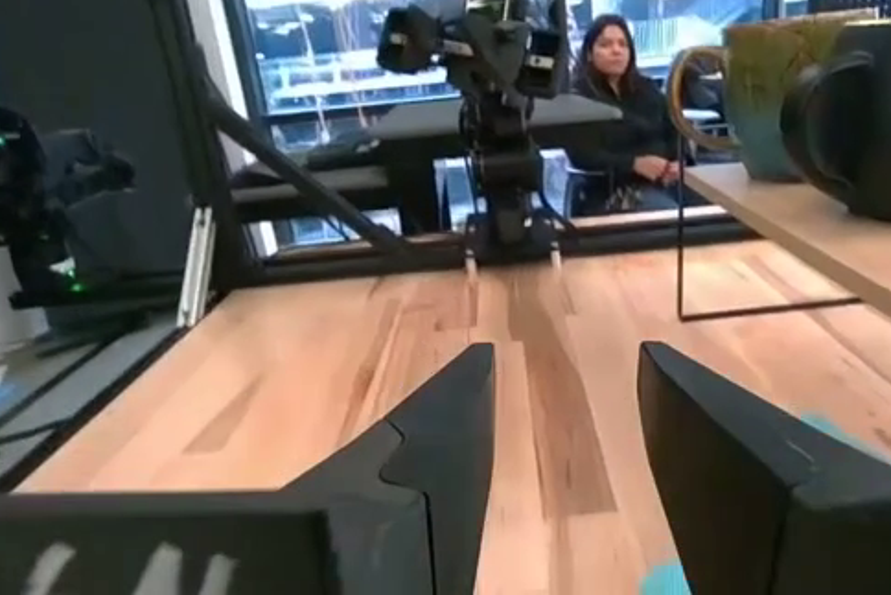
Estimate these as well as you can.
* **the dark mug near column 880, row 109 separation from fingertips:** 28 cm.
